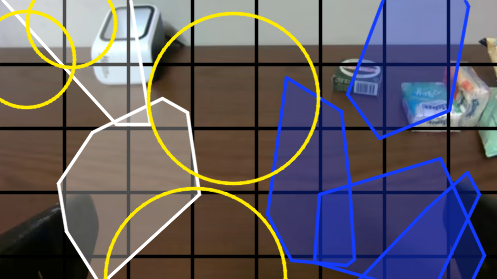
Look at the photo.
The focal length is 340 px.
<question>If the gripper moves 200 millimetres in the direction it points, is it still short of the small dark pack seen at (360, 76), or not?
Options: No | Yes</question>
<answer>Yes</answer>
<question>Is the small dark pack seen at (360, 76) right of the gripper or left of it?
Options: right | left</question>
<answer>right</answer>
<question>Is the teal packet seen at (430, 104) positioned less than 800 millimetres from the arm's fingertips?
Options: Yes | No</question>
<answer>Yes</answer>
